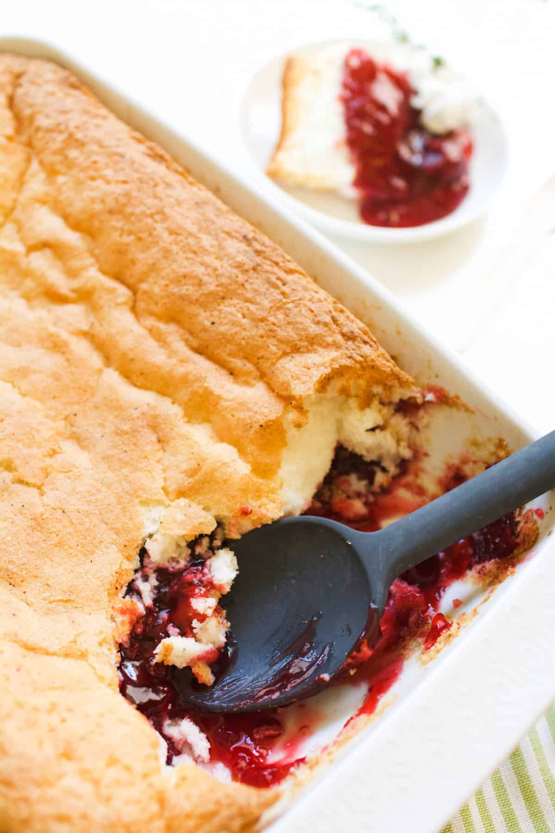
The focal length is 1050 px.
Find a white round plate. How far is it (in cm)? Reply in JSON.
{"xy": [342, 208], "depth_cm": 53.4}
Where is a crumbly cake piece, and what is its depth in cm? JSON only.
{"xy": [314, 123], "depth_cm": 54.0}
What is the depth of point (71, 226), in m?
0.453
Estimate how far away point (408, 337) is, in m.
0.435
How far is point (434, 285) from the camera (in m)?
0.521
